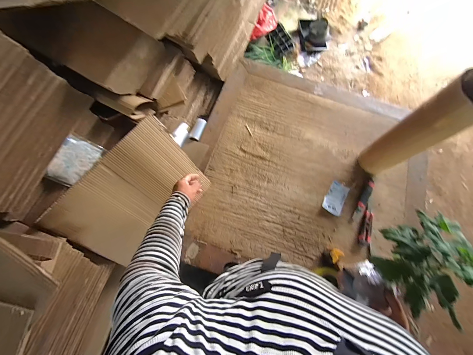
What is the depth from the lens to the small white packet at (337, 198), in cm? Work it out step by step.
Opposite edges: (341, 182), (329, 213)
Real span across the line of sight ≈ 13.3 cm
Span in the image = √((341 − 329)² + (213 − 182)²) = 33 px
Focal length ≈ 210 px
Depth = focal length × real span ÷ span in the image = 210 × 13.3 ÷ 33 = 84.6 cm
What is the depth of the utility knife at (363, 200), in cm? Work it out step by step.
Opposite edges: (372, 178), (355, 223)
Real span across the line of sight ≈ 19.5 cm
Span in the image = √((372 − 355)² + (223 − 178)²) = 48 px
Depth = focal length × real span ÷ span in the image = 210 × 19.5 ÷ 48 = 85.3 cm
